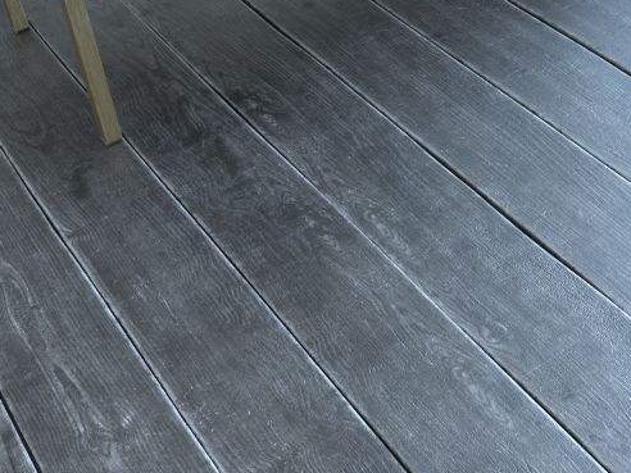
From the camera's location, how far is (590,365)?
1.36 m

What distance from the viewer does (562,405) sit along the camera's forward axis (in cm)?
133

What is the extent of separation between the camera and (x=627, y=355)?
1.37 m

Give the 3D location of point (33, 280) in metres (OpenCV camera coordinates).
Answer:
(-0.39, 0.06, 1.57)

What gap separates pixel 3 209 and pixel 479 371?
76cm

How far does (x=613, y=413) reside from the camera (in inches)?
51.7

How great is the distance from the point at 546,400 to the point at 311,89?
27.3 inches

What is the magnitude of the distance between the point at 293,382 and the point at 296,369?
20mm

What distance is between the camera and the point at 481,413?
4.36 feet

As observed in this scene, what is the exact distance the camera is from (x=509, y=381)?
136cm

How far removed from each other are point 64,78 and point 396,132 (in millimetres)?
604

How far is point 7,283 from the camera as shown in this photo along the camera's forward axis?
1.57m

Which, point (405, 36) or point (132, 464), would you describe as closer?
point (132, 464)

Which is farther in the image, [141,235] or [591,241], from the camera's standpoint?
[141,235]

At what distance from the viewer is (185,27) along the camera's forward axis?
199 cm

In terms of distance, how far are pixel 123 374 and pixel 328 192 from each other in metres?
0.40

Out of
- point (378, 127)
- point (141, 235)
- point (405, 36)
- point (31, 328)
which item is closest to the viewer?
point (31, 328)

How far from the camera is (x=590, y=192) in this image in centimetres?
157

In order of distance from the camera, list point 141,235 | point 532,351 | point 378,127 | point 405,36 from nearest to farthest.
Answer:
point 532,351, point 141,235, point 378,127, point 405,36

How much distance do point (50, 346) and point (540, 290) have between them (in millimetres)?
632

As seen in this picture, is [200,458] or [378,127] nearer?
[200,458]

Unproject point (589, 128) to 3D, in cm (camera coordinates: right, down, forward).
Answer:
(40, -16, 167)

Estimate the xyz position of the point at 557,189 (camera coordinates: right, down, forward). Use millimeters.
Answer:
(335, -67, 1586)
